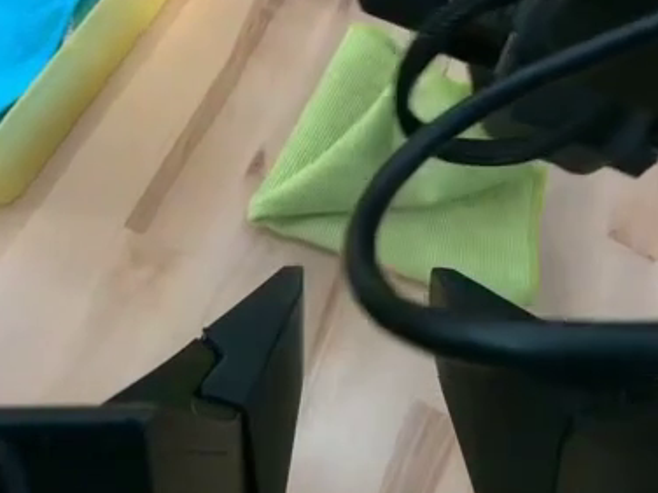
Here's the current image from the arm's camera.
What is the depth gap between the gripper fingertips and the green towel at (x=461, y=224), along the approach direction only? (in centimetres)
~21.4 cm
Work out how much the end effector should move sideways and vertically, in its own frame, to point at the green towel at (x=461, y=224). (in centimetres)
right by 7.5 cm; down by 7.8 cm
